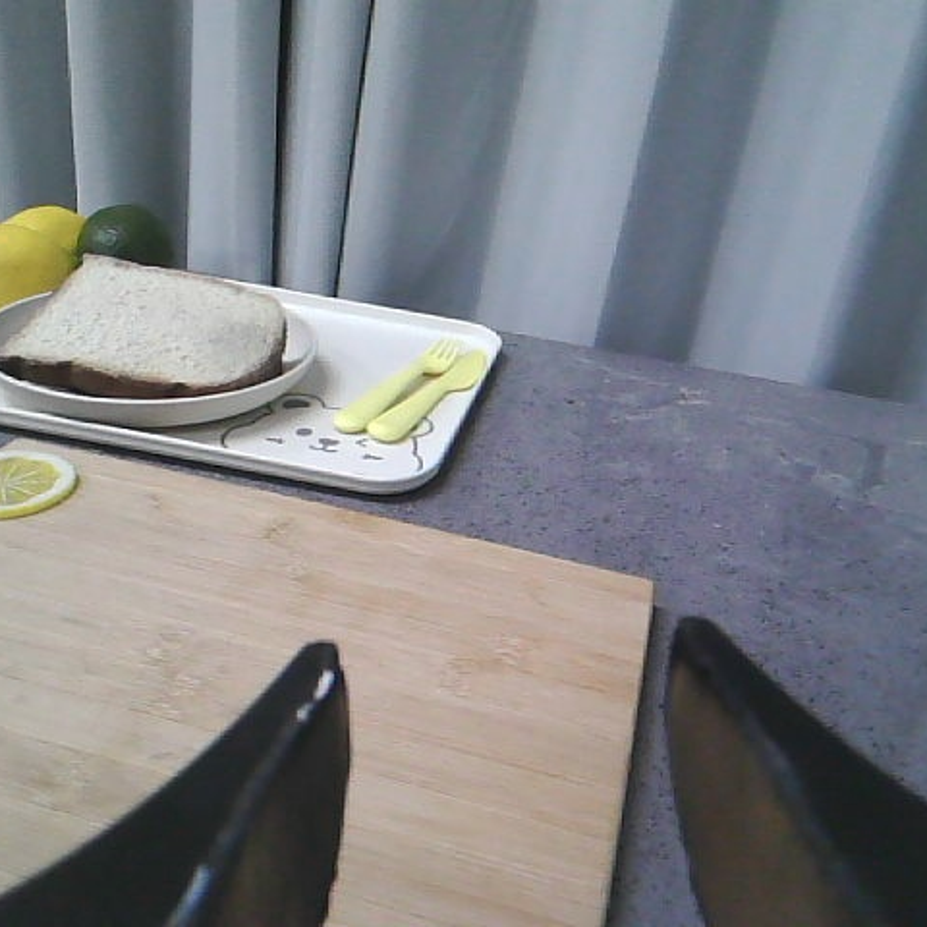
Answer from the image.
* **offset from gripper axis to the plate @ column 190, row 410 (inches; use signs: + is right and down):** (-6.8, 3.8)
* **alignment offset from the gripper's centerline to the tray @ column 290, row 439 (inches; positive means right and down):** (-4.9, 4.7)
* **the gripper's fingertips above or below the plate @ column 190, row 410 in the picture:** below
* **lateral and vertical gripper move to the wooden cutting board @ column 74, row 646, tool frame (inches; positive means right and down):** (-6.3, 4.9)
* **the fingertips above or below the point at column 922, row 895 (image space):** above
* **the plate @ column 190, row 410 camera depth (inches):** 20.5
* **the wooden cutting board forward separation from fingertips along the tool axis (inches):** 8.1
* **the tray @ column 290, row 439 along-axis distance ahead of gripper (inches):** 16.2
